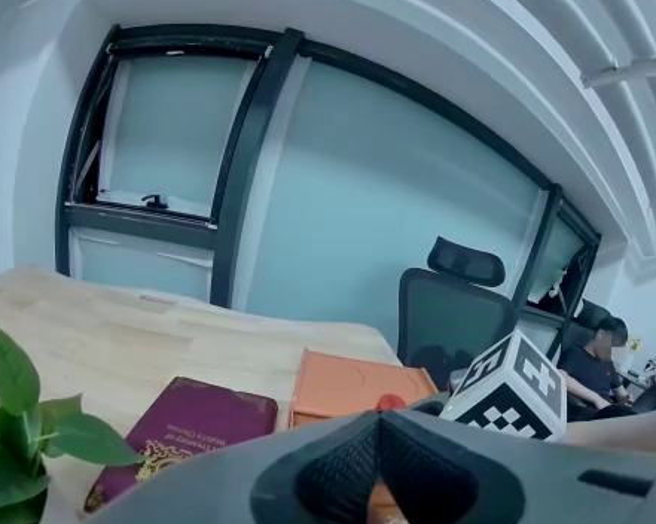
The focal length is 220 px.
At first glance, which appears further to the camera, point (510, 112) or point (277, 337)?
point (510, 112)

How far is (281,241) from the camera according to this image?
3.311ft

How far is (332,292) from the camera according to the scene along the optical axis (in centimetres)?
107.5

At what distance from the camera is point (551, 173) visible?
94.8 centimetres

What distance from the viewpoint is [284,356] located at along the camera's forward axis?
1.580 feet

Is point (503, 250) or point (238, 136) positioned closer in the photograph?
point (238, 136)

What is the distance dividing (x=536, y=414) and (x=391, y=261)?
3.349 ft

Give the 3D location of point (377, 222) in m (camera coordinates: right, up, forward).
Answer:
(0.224, 0.188, 1.034)

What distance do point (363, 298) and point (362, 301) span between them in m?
0.017

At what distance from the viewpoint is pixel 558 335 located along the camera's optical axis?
132.5 cm

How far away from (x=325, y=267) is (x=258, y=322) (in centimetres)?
49.1

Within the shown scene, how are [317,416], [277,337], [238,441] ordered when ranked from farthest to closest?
[277,337] → [317,416] → [238,441]

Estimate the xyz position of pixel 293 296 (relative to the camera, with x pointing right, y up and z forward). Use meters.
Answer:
(-0.163, -0.162, 1.059)

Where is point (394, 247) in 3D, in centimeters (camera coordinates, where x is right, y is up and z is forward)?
(32.2, 7.5, 106.5)

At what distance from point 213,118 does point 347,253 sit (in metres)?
0.879

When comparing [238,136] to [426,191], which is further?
[426,191]

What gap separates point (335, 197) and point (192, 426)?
3.072 ft

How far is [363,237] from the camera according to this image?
1.041m

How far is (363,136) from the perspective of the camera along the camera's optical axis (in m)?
0.956

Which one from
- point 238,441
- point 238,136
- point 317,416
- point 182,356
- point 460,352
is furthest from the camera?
point 238,136

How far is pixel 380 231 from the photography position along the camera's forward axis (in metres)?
1.043

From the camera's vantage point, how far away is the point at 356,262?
1.059 metres

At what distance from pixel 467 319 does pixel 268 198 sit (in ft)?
3.156
